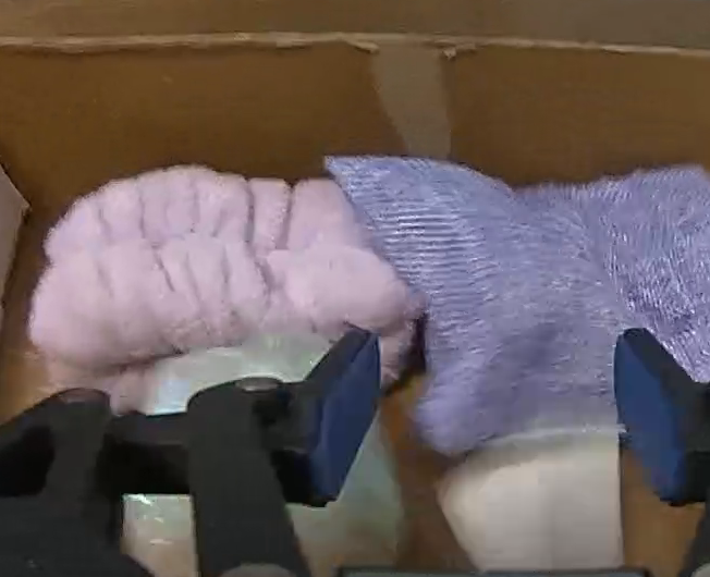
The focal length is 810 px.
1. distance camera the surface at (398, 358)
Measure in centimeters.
21.9 cm or so.
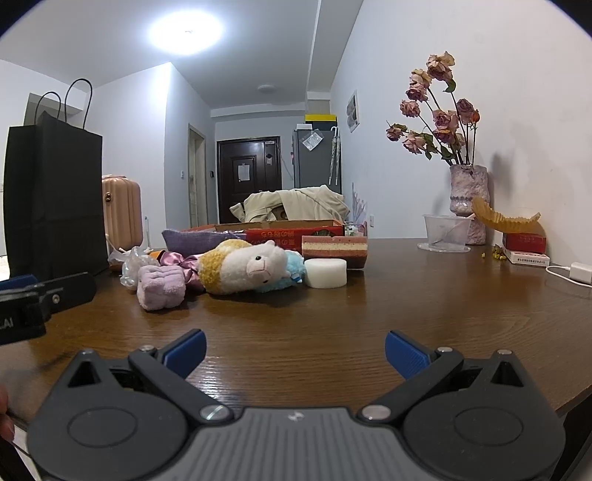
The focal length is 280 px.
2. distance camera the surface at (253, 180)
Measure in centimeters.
487.5 cm or so.
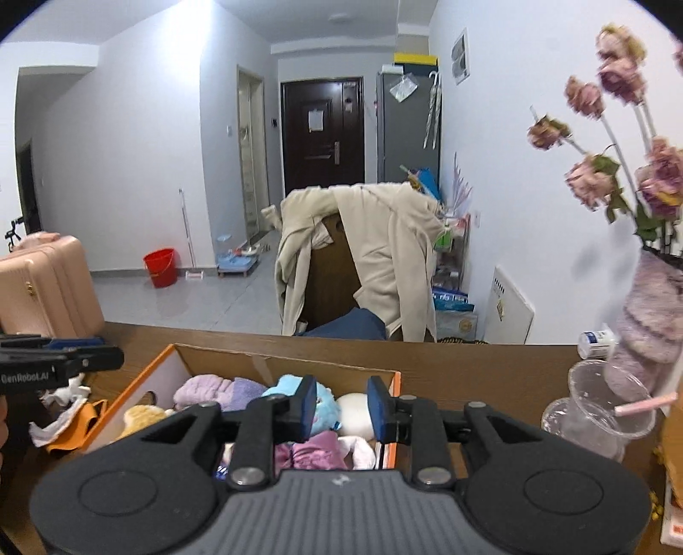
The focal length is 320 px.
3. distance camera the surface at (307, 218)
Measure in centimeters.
99.4 cm or so.
